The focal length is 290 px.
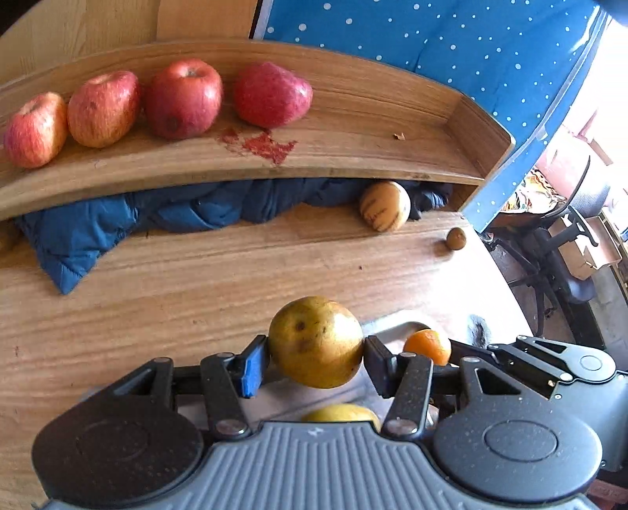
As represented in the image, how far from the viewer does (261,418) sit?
175 millimetres

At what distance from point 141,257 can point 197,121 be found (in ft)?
0.387

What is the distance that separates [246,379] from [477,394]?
0.260ft

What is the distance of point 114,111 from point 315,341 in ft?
0.676

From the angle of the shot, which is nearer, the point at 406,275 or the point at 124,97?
the point at 124,97

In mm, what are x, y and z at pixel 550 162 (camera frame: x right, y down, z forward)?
(1817, -842, 1586)

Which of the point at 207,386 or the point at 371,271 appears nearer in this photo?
the point at 207,386

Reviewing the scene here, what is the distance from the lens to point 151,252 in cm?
21.6

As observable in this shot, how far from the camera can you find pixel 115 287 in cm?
19.1

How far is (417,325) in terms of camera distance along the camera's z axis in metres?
0.238

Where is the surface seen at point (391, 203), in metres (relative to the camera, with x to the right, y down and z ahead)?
(0.072, -0.064, 0.268)

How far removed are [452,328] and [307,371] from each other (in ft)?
0.635

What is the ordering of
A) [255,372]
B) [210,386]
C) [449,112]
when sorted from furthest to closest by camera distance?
[449,112] > [255,372] > [210,386]

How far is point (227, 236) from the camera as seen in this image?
0.246 m

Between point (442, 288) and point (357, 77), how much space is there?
0.243m

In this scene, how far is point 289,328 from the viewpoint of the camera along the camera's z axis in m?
0.131

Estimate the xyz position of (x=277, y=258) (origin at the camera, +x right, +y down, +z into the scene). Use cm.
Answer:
(-3.3, -1.1, 25.0)

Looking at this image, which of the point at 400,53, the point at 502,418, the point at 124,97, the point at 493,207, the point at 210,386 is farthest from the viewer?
the point at 493,207

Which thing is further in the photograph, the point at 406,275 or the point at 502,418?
the point at 406,275

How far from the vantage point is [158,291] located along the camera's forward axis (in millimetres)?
202

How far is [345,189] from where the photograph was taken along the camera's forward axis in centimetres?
28.6

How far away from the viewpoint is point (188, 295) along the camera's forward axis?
208 millimetres

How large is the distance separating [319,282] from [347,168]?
102 mm
